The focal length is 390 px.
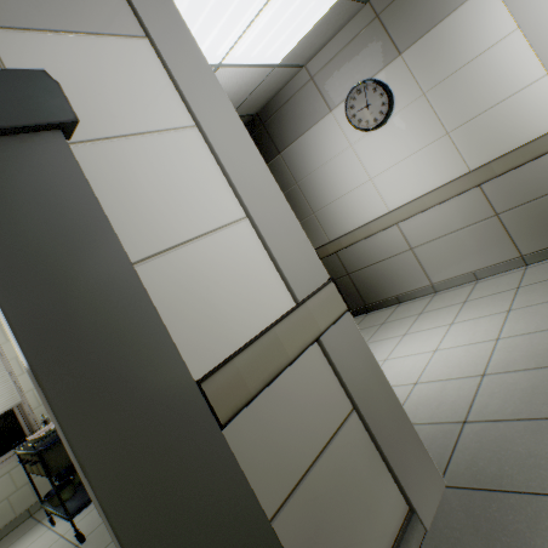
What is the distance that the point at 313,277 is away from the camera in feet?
6.35

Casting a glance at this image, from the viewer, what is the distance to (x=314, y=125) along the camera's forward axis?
5068 millimetres

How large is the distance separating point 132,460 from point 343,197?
4617 millimetres

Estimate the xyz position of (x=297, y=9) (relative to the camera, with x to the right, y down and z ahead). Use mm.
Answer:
(218, -2497, 3487)

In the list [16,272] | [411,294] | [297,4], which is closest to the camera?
[16,272]

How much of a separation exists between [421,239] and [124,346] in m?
4.36

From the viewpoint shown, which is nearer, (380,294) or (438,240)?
(438,240)

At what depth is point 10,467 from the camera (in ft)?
15.8

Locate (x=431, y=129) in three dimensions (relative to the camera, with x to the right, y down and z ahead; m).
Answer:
(1.71, -1.61, 4.30)

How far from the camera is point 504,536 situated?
1.69 meters

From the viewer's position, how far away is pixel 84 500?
356 centimetres

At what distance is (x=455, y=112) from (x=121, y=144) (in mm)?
3819

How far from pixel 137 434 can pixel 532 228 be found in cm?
437

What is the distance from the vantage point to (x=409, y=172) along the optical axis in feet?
15.2

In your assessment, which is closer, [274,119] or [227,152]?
[227,152]

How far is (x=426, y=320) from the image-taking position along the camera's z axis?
428 centimetres

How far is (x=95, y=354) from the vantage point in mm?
1101

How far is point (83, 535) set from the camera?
339 cm

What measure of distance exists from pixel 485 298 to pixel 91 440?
12.9 feet

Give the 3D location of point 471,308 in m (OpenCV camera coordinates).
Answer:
(1.89, 0.31, 3.99)

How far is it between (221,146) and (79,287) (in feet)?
3.29

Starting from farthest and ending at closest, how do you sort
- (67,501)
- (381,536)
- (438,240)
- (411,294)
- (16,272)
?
(411,294) → (438,240) → (67,501) → (381,536) → (16,272)

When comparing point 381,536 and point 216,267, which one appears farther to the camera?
point 381,536
